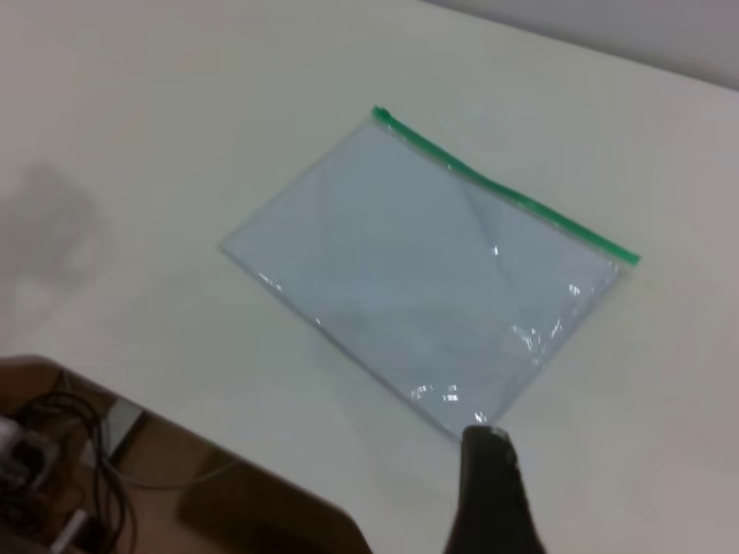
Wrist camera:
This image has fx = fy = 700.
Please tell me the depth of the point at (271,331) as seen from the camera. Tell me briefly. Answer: 63.8 cm, roughly.
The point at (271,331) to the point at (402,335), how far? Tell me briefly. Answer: Around 11.9 cm, point to point.
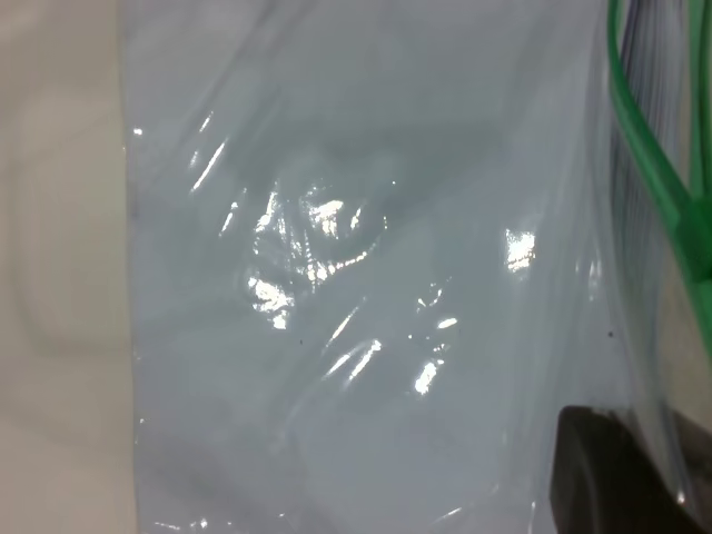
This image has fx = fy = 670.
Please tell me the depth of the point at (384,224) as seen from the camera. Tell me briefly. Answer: 23.2 cm, roughly.
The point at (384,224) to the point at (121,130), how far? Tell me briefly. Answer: Around 13.2 cm, point to point.
